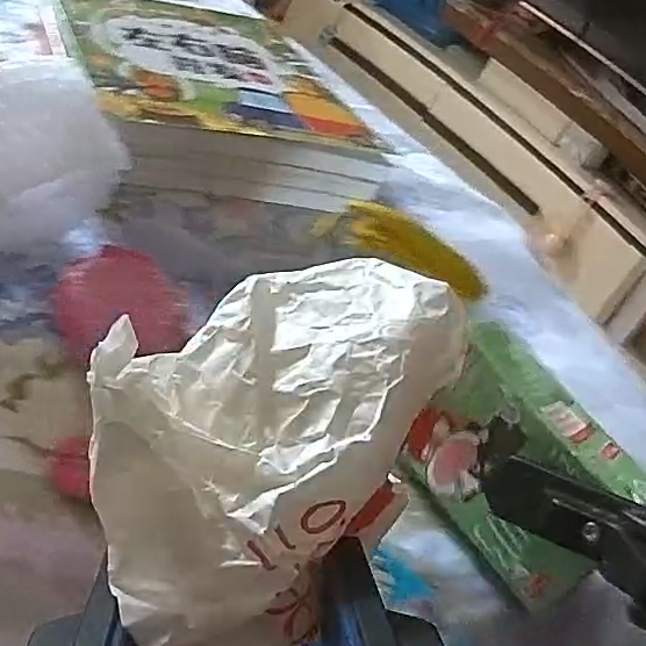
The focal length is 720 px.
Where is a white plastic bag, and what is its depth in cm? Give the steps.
Position in the image: (239, 450)
Edge pixels: (92, 402), (360, 512)
Size in the image = sqrt((360 - 92)**2 + (512 - 402)**2) = 290 px
Actual size ~ 4.3 cm
Distance = focal length * actual size / size in the image = 720 * 4.3 / 290 = 10.7 cm
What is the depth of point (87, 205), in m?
0.246
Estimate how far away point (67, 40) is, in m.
0.317
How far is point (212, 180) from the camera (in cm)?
30.9
